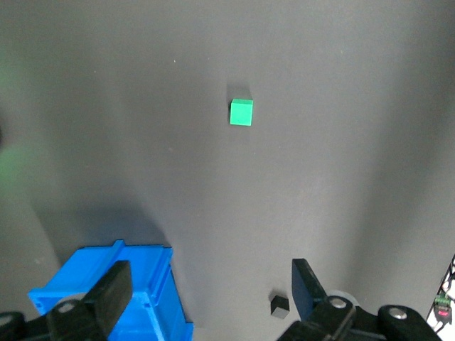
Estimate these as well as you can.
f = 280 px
Q: How far off is the green cube from whoever took this picture?
A. 29.4 cm B. 44.5 cm
A: B.
Q: For a two-finger grasp, how wide is the green cube?
A. 3.5 cm B. 2.1 cm
A: A.
Q: what depth is the blue bin at
A. 26.5 cm B. 75.9 cm C. 37.7 cm D. 53.5 cm
A: D.
